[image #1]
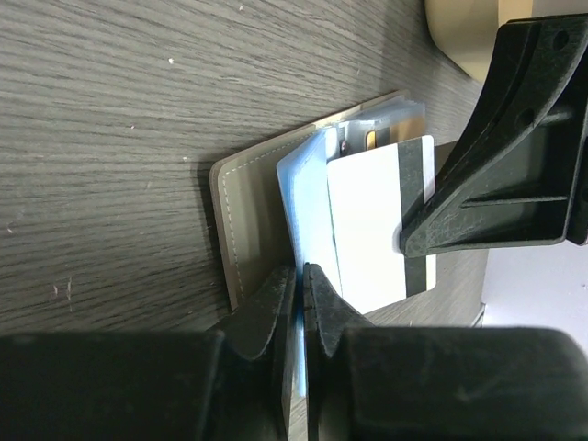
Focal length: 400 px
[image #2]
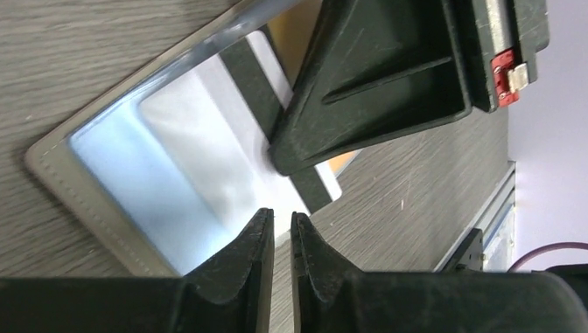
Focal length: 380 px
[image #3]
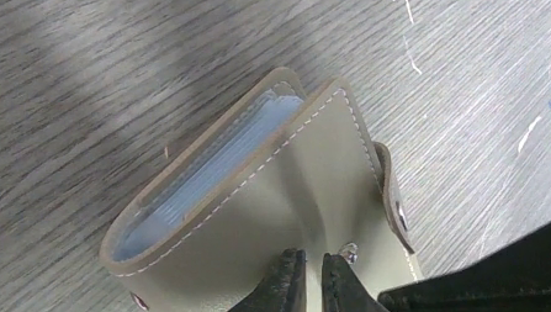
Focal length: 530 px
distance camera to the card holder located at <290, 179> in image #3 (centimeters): 13.7
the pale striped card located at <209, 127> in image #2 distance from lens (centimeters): 14.7
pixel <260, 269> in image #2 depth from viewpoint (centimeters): 8.9
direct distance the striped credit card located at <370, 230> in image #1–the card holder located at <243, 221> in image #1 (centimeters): 7.4
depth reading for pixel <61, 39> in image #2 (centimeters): 11.6
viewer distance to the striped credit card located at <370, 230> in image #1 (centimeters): 18.4
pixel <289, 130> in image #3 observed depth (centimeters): 13.4
